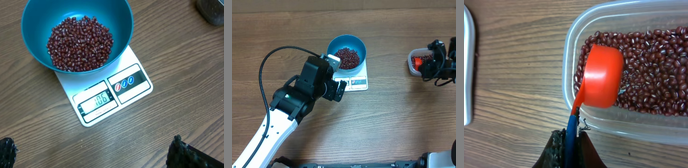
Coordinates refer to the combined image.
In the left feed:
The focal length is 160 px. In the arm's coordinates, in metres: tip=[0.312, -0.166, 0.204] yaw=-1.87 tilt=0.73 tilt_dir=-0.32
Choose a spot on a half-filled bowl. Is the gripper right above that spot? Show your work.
Half-filled bowl: pixel (34, 25)
Going straight down, the gripper lands at: (91, 139)
Error right in the picture ~ -0.097 m
Error up in the picture ~ 0.180 m
Picture right, in the arm's axes = (cos(yaw), sin(yaw)) = (cos(-1.87), sin(-1.87)) = (-0.295, -0.956)
Picture up, in the arm's axes = (-sin(yaw), cos(yaw)) = (0.956, -0.295)
Move = error right * picture right + error up * picture up = -0.097 * (-0.295, -0.956) + 0.180 * (0.956, -0.295) = (0.201, 0.040) m
Target = tip + move = (0.312, -0.166) + (0.201, 0.040) = (0.513, -0.126) m
Distance to move = sqrt(0.201**2 + 0.040**2) = 0.205 m
Lined up (within 0.02 m)? 0.205 >= 0.02, so no
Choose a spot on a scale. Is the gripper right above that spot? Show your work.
Scale: pixel (134, 89)
Going straight down, the gripper lands at: (91, 139)
Error right in the picture ~ 0.078 m
Error up in the picture ~ 0.091 m
Picture right, in the arm's axes = (cos(yaw), sin(yaw)) = (cos(-1.87), sin(-1.87)) = (-0.295, -0.956)
Picture up, in the arm's axes = (-sin(yaw), cos(yaw)) = (0.956, -0.295)
Move = error right * picture right + error up * picture up = 0.078 * (-0.295, -0.956) + 0.091 * (0.956, -0.295) = (0.064, -0.101) m
Target = tip + move = (0.312, -0.166) + (0.064, -0.101) = (0.376, -0.267) m
Distance to move = sqrt(0.064**2 + (-0.101)**2) = 0.120 m
Lined up (within 0.02 m)? 0.120 >= 0.02, so no
